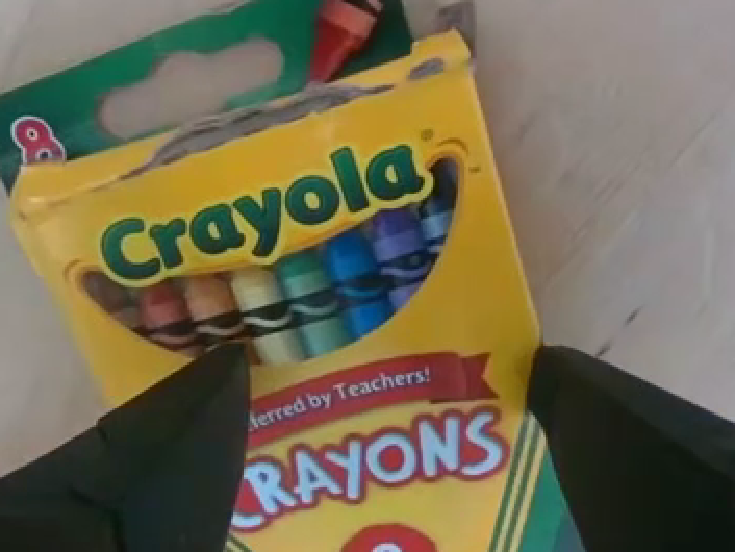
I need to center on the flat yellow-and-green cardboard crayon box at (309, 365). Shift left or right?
left
